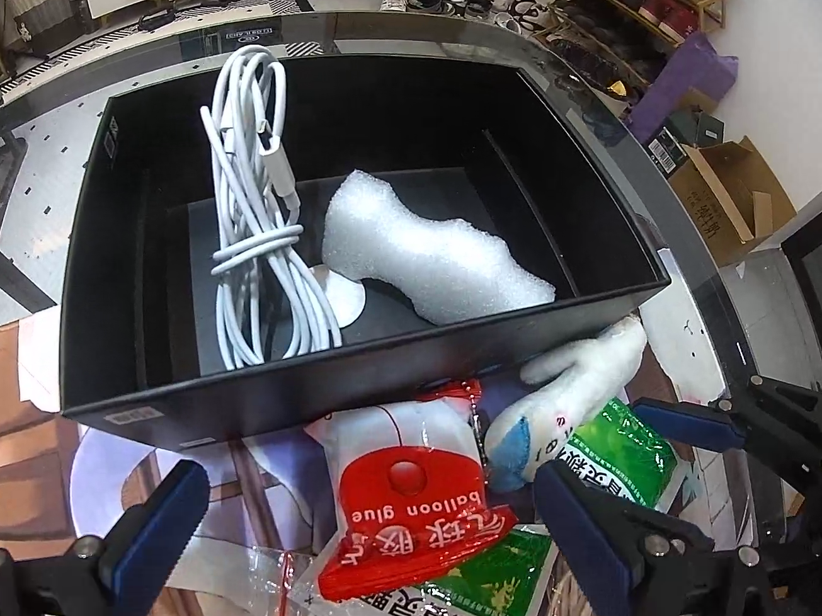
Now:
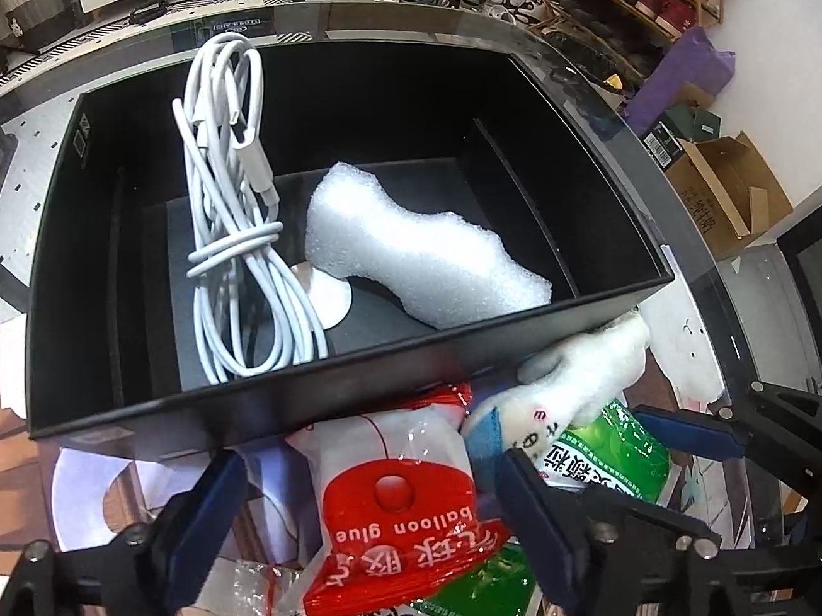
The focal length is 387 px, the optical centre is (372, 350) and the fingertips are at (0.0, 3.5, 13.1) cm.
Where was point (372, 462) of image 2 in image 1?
[387, 449]
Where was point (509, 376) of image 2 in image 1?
[514, 372]
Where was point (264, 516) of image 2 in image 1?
[278, 505]
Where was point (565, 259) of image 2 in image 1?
[568, 263]
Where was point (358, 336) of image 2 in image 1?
[371, 335]
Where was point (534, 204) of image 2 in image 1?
[538, 211]
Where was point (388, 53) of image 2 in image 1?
[400, 68]
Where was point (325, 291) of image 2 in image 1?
[340, 292]
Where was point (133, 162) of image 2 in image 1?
[157, 165]
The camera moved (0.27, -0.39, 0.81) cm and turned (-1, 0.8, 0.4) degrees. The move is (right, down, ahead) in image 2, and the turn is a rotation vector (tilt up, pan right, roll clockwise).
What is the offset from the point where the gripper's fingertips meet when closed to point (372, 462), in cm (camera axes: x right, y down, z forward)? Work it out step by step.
Match in image 1: (387, 449)
Lens distortion: small
Corrected for the turn = (387, 449) rotated by (1, -0.8, -0.4) degrees = (382, 442)
Parallax in y = 442 - 462 = -20 px
Pixels from centre = 442 - 350 = 92 px
Depth = (focal length · move down - pixels from centre · move ahead) / parallax = (387 · (-0.39) - 92 · 0.81) / (-20) = (-150.93 - 74.52) / (-20) = -225.45 / (-20) = 11.3 cm
Right of the camera = (x - centre x) · depth / focal length = (372 - 372) · 11.3 / 387 = 0.0 cm
Down from the camera = (y - centre y) · depth / focal length = (462 - 350) · 11.3 / 387 = 3.3 cm
Offset = (right, down, depth) - fingertips = (0.0, 3.3, 11.3) - (0.0, 3.5, 13.1) = (0.0, -0.2, -1.8) cm
Would closing now pinch that exact spot? yes
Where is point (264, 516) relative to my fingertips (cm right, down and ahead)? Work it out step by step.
Match in image 1: (278, 505)
Lens distortion: too large to triangulate
Depth by eye ≈ 11.9 cm
Right of the camera ≈ -3.7 cm
Down from the camera ≈ 5.6 cm
Offset = (right, down, depth) - fingertips = (-3.7, 5.6, 11.9) - (0.0, 3.5, 13.1) = (-3.7, 2.1, -1.2) cm
Would closing now pinch that exact spot? maybe
